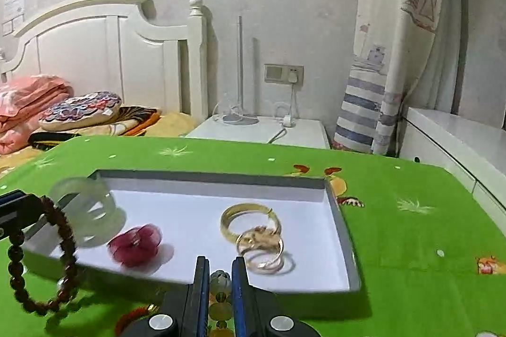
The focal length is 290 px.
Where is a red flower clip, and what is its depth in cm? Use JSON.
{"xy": [133, 248], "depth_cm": 23.8}
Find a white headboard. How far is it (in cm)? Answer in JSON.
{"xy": [98, 42], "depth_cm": 128.0}
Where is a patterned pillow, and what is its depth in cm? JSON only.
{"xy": [98, 108], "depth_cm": 104.7}
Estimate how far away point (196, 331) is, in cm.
7.3
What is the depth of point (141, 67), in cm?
130.3
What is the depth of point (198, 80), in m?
1.260
